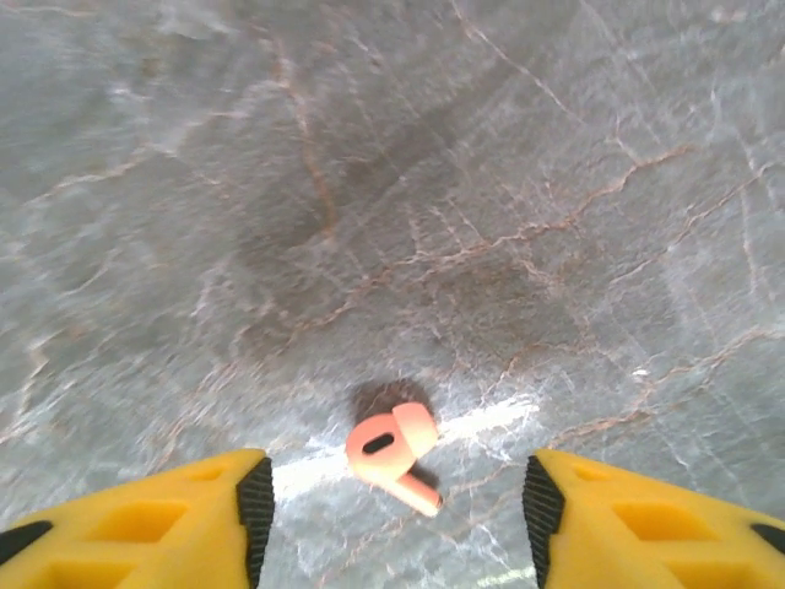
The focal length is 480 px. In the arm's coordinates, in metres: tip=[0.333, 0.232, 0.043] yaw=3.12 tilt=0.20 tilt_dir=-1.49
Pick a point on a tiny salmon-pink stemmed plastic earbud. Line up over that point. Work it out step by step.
Tiny salmon-pink stemmed plastic earbud: at (388, 442)
Where the gripper would land: (400, 424)
Offset right in the picture ≈ -0.002 m
Offset up in the picture ≈ -0.003 m
Picture right, in the arm's axes = (cos(yaw), sin(yaw)) = (cos(3.12), sin(3.12)) = (-1.000, 0.022)
Picture up, in the arm's axes = (-sin(yaw), cos(yaw)) = (-0.022, -1.000)
Move = offset right × picture right + offset up × picture up = -0.002 × (-1.000, 0.022) + (-0.003) × (-0.022, -1.000) = (0.002, 0.003) m
New position = tip + move = (0.333, 0.232) + (0.002, 0.003) = (0.335, 0.235) m
Length of the move = √(0.002² + 0.003²) = 0.004 m
Lined up to begin with (within 0.02 m)? 0.004 < 0.02, so yes
